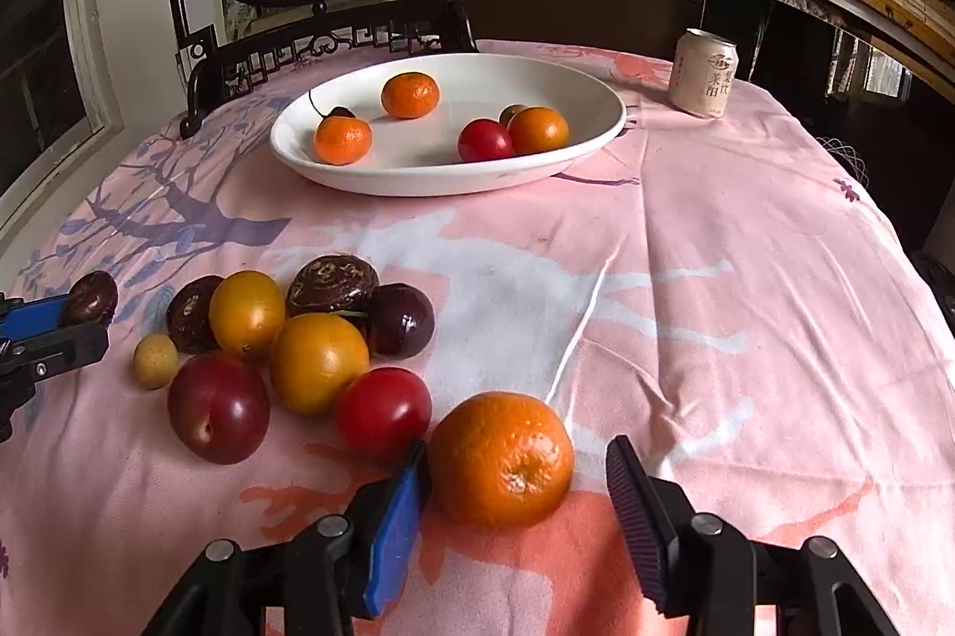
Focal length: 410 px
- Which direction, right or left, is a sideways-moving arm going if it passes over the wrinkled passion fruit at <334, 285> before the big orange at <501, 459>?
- right
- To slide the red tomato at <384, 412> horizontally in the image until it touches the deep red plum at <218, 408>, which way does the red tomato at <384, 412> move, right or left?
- left
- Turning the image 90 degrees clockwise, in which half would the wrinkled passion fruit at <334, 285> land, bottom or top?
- top
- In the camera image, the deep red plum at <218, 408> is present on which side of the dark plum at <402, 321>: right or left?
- left
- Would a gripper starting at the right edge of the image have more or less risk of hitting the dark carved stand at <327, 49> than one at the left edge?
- less
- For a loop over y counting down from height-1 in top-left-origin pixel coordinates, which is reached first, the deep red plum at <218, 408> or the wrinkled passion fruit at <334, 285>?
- the deep red plum
